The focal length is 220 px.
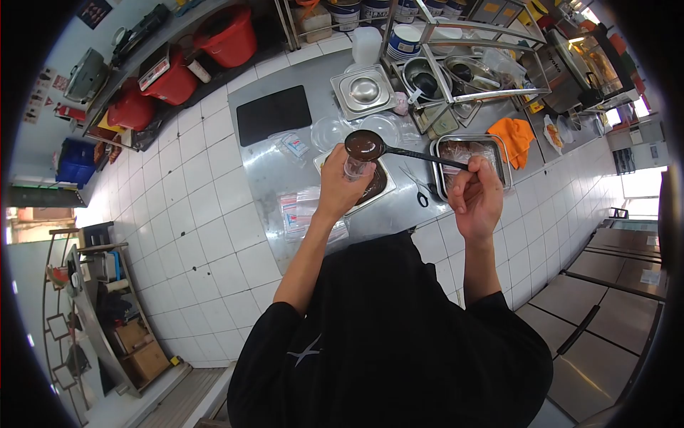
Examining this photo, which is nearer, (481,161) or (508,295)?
(481,161)

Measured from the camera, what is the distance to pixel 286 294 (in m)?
0.41

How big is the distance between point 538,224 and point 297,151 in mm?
2319

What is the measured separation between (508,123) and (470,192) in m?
0.68

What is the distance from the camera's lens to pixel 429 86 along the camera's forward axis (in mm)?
590

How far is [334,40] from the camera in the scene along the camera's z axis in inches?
59.09

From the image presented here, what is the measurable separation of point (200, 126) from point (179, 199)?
0.67 m

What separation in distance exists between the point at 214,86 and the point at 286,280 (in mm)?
2034

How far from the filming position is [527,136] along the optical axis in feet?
2.00

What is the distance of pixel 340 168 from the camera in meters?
0.36

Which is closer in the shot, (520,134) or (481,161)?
(481,161)

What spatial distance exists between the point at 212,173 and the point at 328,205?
161.3 cm

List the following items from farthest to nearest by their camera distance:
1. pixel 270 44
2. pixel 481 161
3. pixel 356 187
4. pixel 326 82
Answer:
1. pixel 270 44
2. pixel 326 82
3. pixel 356 187
4. pixel 481 161

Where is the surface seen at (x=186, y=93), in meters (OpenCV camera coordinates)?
(-1.373, -1.114, 1.326)

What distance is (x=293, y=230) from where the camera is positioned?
0.64m

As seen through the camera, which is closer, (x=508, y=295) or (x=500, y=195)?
(x=500, y=195)

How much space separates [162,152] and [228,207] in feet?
3.52

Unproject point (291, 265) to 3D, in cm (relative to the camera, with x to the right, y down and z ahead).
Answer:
(-9.7, 9.0, 41.4)

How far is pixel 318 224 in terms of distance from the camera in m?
0.39

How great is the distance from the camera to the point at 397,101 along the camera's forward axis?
24.17 inches

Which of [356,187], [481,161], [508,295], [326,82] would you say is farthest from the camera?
[508,295]

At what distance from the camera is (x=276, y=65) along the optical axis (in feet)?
5.02

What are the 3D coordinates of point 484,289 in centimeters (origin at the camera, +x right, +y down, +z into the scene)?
(28.0, 13.6, 34.5)
